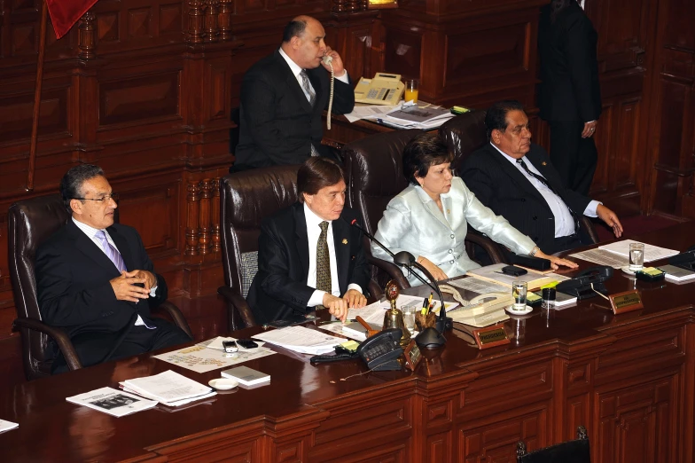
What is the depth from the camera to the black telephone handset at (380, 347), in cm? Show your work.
Opposite edges: (357, 351), (402, 351)
Real size across the view ≈ 14.9 cm
Apparent size = 402 - 357 = 45 px
Focal length ≈ 2400 px
Distance from the camera = focal length * real size / apparent size = 2400 * 14.9 / 45 = 794.7 cm
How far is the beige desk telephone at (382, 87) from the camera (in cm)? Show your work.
Opposite edges: (355, 86), (403, 91)
Real size across the view ≈ 28.4 cm
Apparent size = sqrt((403 - 355)^2 + (91 - 86)^2) = 48 px
Distance from the camera = focal length * real size / apparent size = 2400 * 28.4 / 48 = 1420.0 cm
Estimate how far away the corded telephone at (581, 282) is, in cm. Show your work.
Opposite edges: (556, 289), (612, 273)
Real size across the view ≈ 23.0 cm
Apparent size = sqrt((612 - 556)^2 + (289 - 273)^2) = 58 px
Distance from the camera = focal length * real size / apparent size = 2400 * 23.0 / 58 = 951.7 cm
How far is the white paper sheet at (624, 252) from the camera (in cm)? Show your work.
Opposite edges: (598, 247), (679, 252)
Real size across the view ≈ 35.8 cm
Apparent size = sqrt((679 - 598)^2 + (252 - 247)^2) = 81 px
Distance from the camera = focal length * real size / apparent size = 2400 * 35.8 / 81 = 1060.7 cm
